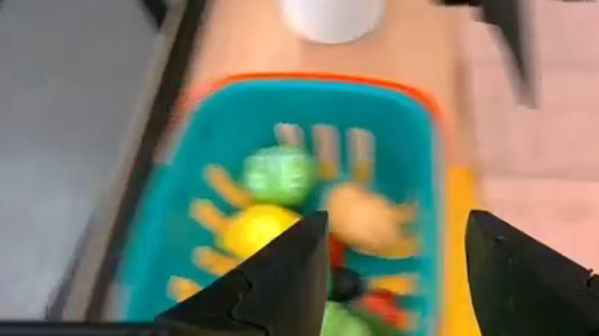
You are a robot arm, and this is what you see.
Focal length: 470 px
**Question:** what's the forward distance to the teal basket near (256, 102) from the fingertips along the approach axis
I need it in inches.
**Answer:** Roughly 8.4in.

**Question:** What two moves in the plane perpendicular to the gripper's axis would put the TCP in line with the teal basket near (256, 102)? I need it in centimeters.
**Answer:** Shift 7.8cm to the left and 2.4cm down.

